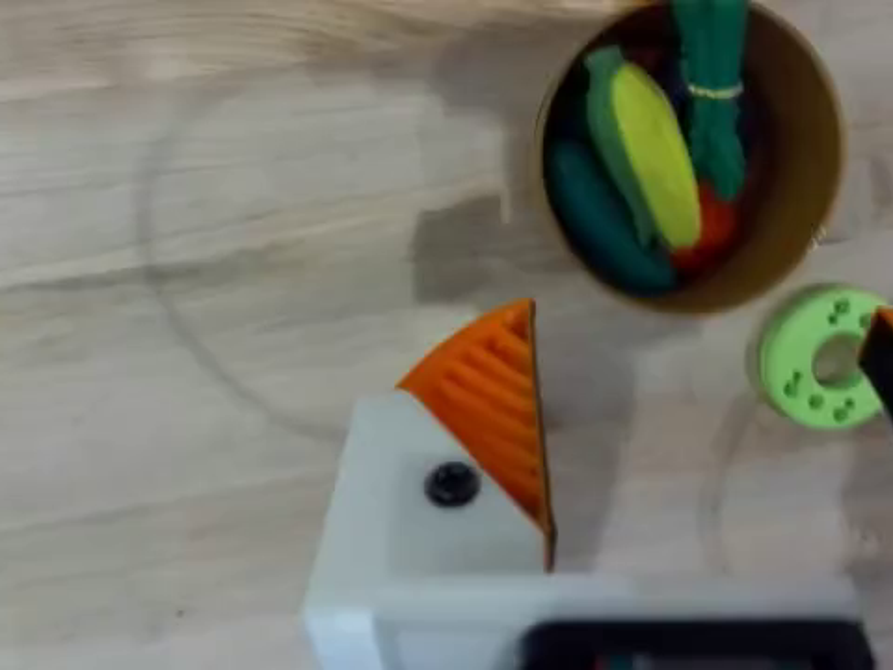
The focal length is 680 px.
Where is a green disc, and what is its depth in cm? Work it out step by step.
Location: (830, 402)
Edge pixels: (818, 429), (823, 287)
Size in pixels = sqrt((823 - 818)**2 + (429 - 287)**2) = 142 px
Physical size ~ 8.6 cm
Distance = focal length * physical size / size in pixels = 680 * 8.6 / 142 = 41.2 cm
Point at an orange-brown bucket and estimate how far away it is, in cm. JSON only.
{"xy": [797, 157], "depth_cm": 32.8}
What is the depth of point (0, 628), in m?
0.39
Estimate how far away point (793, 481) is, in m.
0.44
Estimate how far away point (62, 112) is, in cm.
36.0
